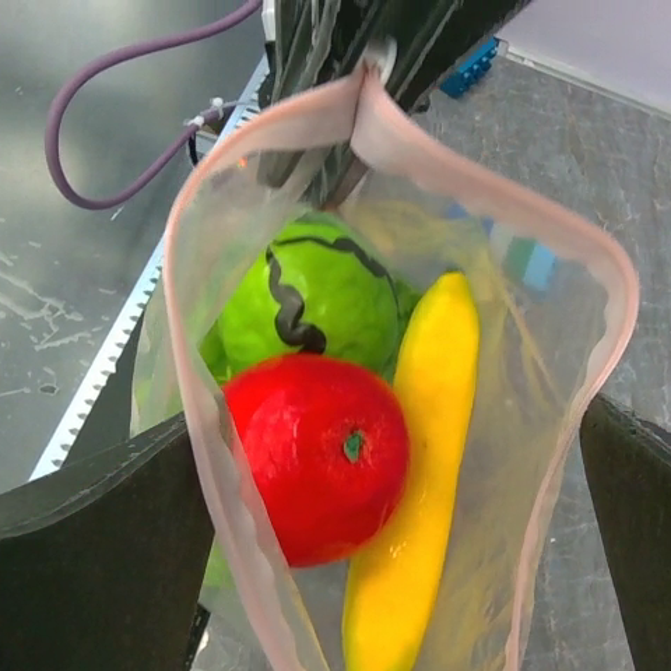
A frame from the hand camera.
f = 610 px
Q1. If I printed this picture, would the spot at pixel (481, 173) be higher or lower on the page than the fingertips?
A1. Higher.

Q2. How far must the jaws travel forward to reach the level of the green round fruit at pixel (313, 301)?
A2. 6.3 centimeters.

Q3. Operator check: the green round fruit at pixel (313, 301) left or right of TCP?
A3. Left.

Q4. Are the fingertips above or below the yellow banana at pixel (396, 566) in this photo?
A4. Above.

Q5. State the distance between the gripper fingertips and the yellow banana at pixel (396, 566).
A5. 9.4 centimeters.

